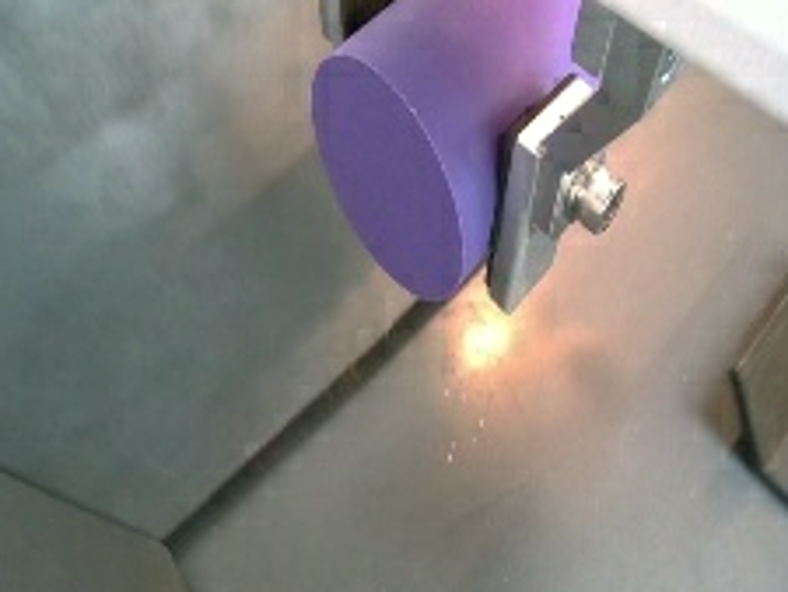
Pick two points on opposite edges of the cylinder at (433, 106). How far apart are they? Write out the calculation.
Physical size ≈ 4.3 cm
Endpoints: (328, 59), (500, 136)
Apparent size = √((500 - 328)² + (136 - 59)²) = 188 px
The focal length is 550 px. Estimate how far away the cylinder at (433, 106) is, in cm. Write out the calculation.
Distance = focal length × physical size / apparent size = 550 × 4.3 / 188 = 12.6 cm
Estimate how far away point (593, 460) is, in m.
0.240
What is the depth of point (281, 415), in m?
0.243
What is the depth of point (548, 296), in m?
0.283
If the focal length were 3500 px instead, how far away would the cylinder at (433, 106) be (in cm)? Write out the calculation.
Distance = focal length × physical size / apparent size = 3500 × 4.3 / 188 = 80.1 cm
